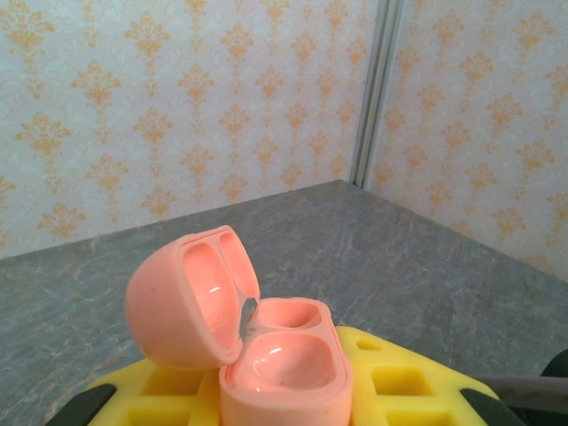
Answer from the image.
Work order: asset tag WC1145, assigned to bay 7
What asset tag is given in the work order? WC1145
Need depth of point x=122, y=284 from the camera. The distance from the camera to point x=122, y=284 comes out to 453 mm.
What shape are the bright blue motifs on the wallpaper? They're orange, not blue, and look floral
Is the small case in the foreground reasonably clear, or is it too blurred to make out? It is reasonably clear, with its hollows and edges easy to make out.
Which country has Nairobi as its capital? Nairobi is the capital of Kenya.
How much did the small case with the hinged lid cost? Can't tell from the photo
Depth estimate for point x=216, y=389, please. Measured from the camera, point x=216, y=389 is 66 mm away.
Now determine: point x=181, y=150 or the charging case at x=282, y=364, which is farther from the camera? In terms of distance to the camera, between point x=181, y=150 and the charging case at x=282, y=364 the larger belongs to point x=181, y=150.
